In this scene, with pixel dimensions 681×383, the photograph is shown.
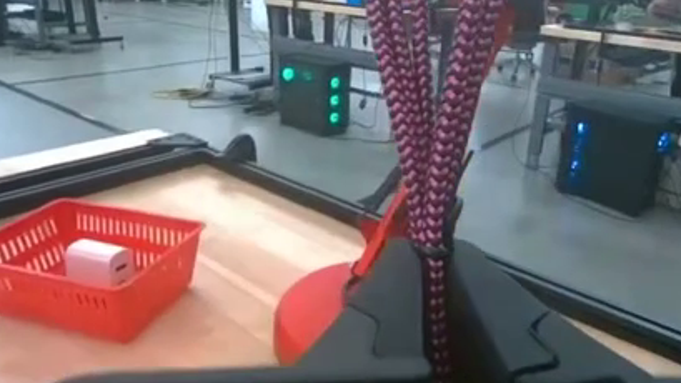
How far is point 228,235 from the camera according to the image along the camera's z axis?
0.585 m

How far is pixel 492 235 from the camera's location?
92.11 inches

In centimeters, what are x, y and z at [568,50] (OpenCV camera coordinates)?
(131.0, -80.8, 298.9)

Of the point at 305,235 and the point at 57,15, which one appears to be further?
the point at 57,15

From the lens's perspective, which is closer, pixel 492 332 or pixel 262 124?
pixel 492 332

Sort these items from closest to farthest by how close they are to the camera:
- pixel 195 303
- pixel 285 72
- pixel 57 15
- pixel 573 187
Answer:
pixel 195 303
pixel 573 187
pixel 285 72
pixel 57 15

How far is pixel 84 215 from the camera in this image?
0.516 metres

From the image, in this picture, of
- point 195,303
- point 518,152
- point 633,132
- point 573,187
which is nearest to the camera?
point 195,303

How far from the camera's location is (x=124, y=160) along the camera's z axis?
750 mm

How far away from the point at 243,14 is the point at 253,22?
0.126 meters

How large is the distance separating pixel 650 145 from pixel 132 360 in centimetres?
258.2

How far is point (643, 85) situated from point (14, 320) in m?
3.036

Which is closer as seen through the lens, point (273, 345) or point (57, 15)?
point (273, 345)

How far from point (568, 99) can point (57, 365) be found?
2902 mm

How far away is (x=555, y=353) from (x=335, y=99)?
3.714 meters

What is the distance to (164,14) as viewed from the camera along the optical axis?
542.6 cm

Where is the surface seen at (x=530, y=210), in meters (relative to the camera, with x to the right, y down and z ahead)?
(0.931, 0.094, 2.584)

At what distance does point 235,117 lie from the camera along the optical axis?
3949 mm

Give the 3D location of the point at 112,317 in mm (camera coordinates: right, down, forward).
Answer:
(-164, 91, 406)

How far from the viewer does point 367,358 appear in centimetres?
6.1

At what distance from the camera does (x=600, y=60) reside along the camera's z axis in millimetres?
2723

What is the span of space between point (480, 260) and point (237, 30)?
4.656 meters

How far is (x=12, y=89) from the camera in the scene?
13.524 ft
